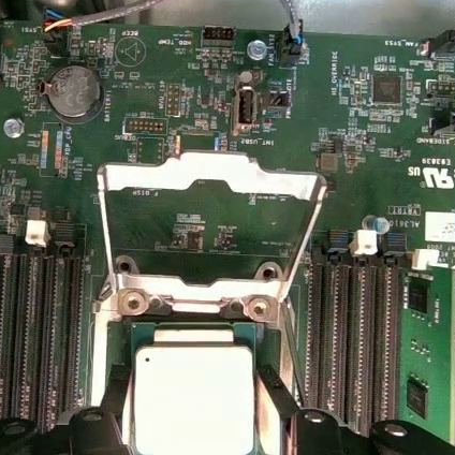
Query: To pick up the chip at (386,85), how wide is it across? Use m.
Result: 0.011 m
